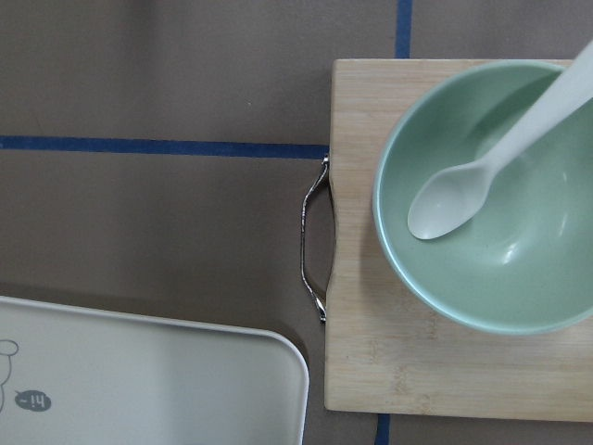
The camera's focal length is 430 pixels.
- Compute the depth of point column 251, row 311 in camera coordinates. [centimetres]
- Point column 251, row 311 lies at roughly 31.1 centimeters from the camera.
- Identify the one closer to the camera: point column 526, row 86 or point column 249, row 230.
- Weighing point column 526, row 86 against point column 249, row 230 for camera distance, the nearer is point column 526, row 86.
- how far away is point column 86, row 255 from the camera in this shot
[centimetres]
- The photo places point column 86, row 255 at a depth of 31.7 centimeters.
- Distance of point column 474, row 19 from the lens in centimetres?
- The distance between the lens and point column 474, row 19 is 29.2 centimeters.
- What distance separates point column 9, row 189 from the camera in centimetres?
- The estimated depth of point column 9, row 189 from the camera is 31.7 centimeters.
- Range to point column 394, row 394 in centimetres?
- The camera sees point column 394, row 394 at a depth of 29.3 centimeters.
